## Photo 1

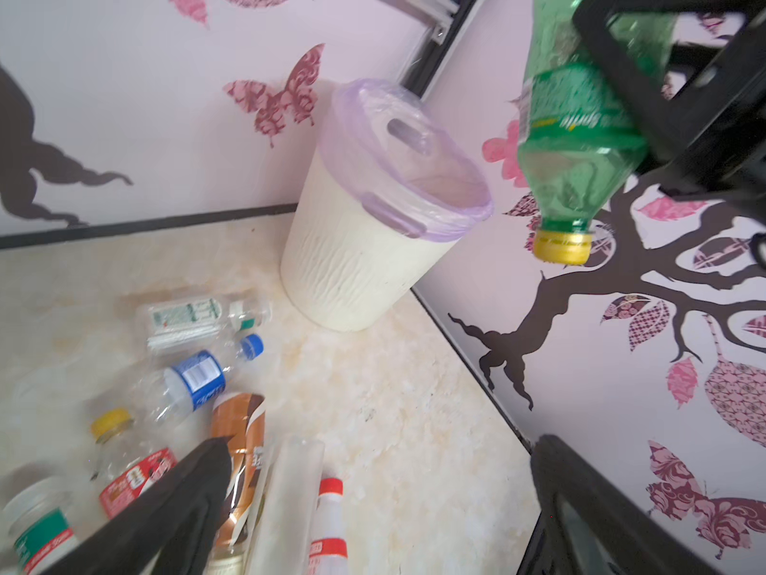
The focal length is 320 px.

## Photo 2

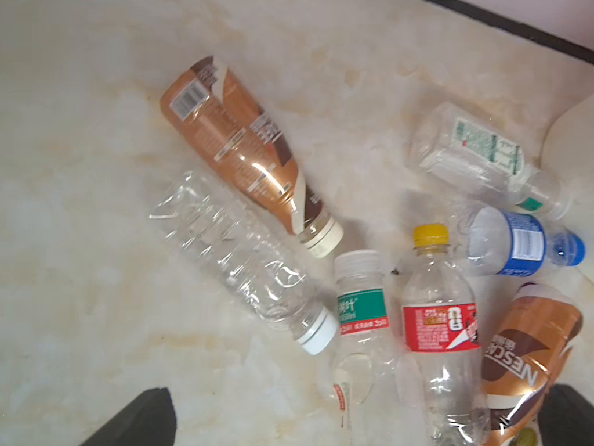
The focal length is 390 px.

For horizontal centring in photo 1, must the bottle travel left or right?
right
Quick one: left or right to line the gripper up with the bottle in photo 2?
left
